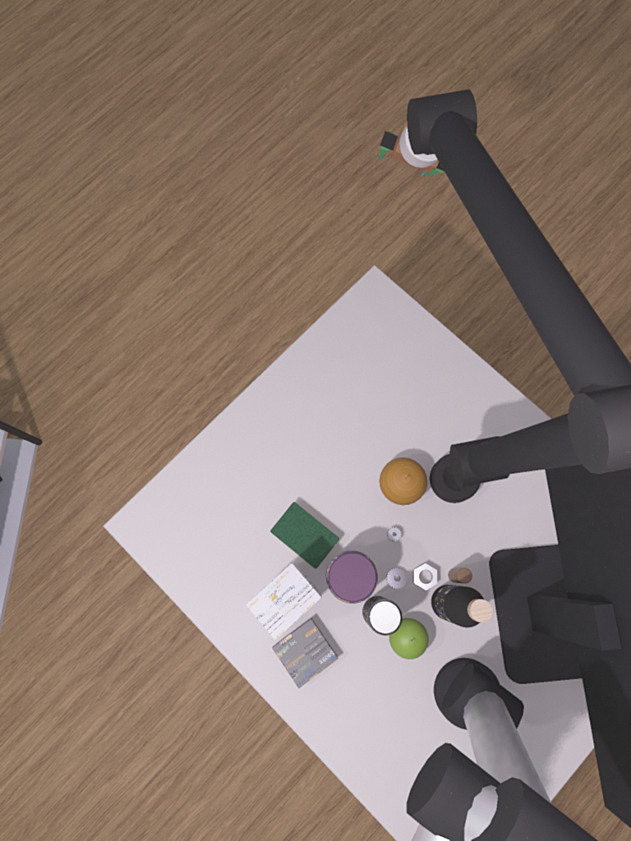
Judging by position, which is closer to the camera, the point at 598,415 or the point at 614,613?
the point at 598,415

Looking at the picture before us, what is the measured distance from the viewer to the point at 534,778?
65.7 centimetres

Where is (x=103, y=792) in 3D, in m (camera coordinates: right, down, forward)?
(-0.530, 0.932, 1.573)

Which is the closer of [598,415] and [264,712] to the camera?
[598,415]

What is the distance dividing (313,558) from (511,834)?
0.57 meters

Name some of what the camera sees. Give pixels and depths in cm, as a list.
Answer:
- nut (432,573): 107.3 cm
- cylinder (460,575): 101.8 cm

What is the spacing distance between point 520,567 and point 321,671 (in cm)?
38.4

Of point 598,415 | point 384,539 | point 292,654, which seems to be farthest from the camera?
point 384,539

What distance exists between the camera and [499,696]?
90.9 centimetres

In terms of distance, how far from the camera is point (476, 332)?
1848mm

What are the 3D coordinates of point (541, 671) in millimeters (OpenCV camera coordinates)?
(377, 418, 1045)

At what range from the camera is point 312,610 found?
1.08 m

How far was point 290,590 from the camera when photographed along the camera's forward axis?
93.7 cm

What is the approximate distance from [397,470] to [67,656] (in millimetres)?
1120

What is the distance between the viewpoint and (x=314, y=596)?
0.93 m

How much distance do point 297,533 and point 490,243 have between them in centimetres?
61.7

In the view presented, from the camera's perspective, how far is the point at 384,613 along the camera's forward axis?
950 mm

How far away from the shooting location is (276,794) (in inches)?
61.74
